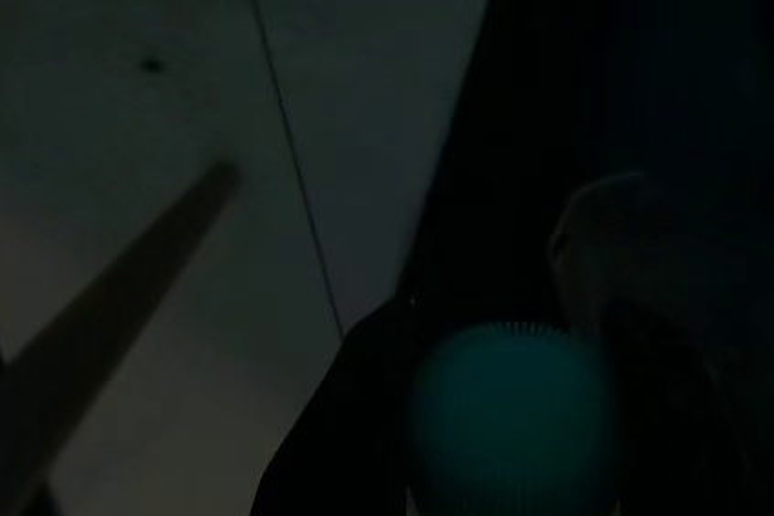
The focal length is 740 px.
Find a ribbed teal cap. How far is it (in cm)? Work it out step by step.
Location: (513, 407)
Edge pixels: (410, 448), (617, 448)
Apparent span = 617 - 410 = 207 px
Actual span ≈ 2.4 cm
Distance = focal length × actual span / apparent span = 740 × 2.4 / 207 = 8.6 cm
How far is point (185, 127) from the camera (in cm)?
58.4
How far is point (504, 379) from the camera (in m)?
0.087
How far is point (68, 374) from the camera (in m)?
0.350
